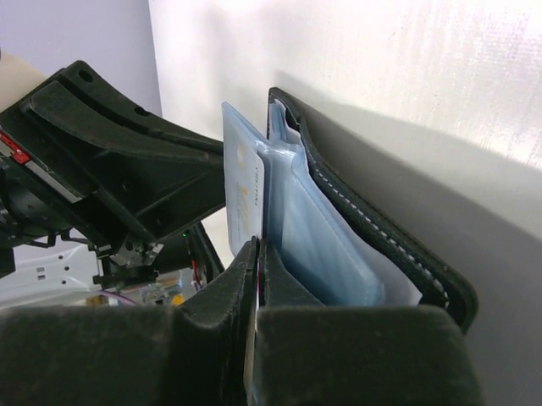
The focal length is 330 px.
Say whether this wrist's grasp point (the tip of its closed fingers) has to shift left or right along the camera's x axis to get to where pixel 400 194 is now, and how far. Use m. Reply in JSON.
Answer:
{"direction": "right", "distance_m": 0.049}

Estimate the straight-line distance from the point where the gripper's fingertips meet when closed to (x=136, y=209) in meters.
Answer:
0.09

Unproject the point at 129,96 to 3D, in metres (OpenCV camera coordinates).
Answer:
(-0.288, -0.218, 0.660)

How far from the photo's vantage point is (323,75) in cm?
13.9

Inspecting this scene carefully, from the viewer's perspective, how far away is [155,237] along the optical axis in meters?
0.20

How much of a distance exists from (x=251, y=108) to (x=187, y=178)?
67 mm

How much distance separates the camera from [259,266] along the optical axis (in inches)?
4.86

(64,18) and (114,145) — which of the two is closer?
(114,145)

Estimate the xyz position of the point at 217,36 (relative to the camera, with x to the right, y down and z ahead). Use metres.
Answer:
(-0.044, -0.132, 0.259)

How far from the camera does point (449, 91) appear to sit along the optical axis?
0.09m

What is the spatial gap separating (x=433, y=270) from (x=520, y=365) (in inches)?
1.43

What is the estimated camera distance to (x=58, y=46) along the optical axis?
580 mm

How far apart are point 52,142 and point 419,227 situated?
16.7 cm

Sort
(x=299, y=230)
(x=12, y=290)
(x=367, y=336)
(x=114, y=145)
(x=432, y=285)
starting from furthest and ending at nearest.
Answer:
(x=12, y=290)
(x=114, y=145)
(x=299, y=230)
(x=432, y=285)
(x=367, y=336)

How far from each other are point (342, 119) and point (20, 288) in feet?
1.58

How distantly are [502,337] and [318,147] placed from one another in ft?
0.32

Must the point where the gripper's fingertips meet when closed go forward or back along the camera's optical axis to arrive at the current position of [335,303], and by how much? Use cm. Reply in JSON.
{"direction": "back", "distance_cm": 4.9}

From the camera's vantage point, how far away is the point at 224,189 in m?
0.18

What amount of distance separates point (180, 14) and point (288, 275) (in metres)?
0.36

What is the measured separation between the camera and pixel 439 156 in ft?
0.31

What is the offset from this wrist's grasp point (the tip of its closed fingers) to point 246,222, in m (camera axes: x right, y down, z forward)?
(-0.006, -0.012, 0.008)

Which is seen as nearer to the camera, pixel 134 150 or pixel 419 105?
pixel 419 105

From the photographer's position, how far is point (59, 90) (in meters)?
0.16

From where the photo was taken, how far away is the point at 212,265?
0.46m

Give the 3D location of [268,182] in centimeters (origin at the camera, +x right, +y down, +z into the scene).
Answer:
(-0.2, -0.9, 12.9)

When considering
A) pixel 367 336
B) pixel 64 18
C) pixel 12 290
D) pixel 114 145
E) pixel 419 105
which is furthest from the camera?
pixel 64 18
